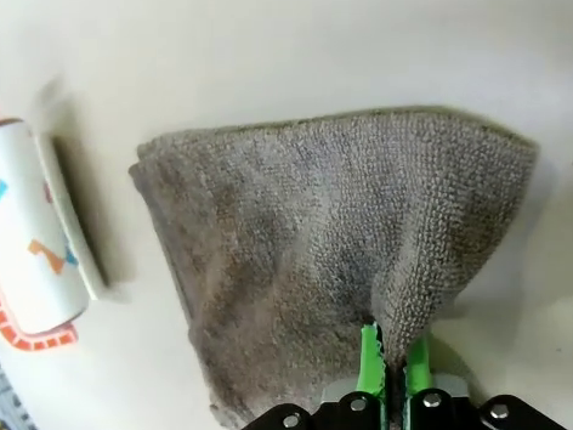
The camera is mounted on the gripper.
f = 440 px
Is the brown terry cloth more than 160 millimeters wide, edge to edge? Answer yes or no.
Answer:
No
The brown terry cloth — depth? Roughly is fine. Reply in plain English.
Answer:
The depth is 146 millimeters.
